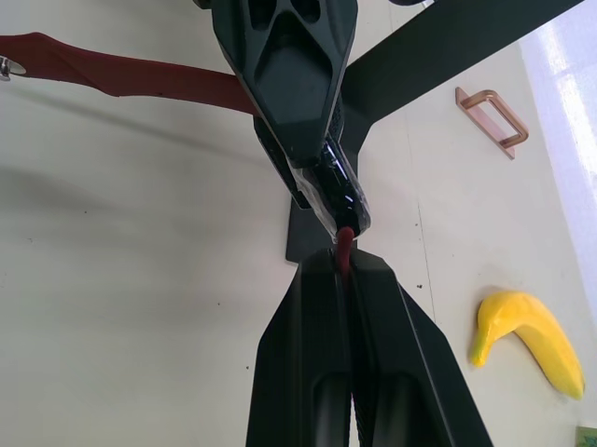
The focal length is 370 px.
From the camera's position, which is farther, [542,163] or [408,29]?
[542,163]

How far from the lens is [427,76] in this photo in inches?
8.08

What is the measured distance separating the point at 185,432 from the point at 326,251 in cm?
11.4

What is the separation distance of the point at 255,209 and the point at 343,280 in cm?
12.9

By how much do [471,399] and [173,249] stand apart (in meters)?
0.137

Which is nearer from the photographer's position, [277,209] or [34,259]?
[34,259]

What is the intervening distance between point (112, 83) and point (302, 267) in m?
0.063

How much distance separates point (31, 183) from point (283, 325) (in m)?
0.124

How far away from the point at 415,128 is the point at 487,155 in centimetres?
14.5

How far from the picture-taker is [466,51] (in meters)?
0.186

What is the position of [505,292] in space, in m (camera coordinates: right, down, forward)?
(0.184, 0.062, 0.332)

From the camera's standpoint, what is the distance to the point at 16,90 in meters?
0.142

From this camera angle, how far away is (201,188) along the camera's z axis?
183mm

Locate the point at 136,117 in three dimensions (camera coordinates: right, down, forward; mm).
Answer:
(-76, -49, 170)

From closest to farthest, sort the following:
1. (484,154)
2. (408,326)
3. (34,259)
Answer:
(408,326), (34,259), (484,154)

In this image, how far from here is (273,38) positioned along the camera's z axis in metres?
0.070

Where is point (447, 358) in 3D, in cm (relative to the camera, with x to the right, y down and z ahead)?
(2.5, 2.3, 6.3)

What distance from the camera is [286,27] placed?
0.228 ft

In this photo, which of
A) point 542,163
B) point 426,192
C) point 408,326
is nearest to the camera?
point 408,326

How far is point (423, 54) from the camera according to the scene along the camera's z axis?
0.633ft

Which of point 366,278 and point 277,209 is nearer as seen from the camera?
point 366,278

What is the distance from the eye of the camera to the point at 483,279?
339 mm

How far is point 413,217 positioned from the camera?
295 mm
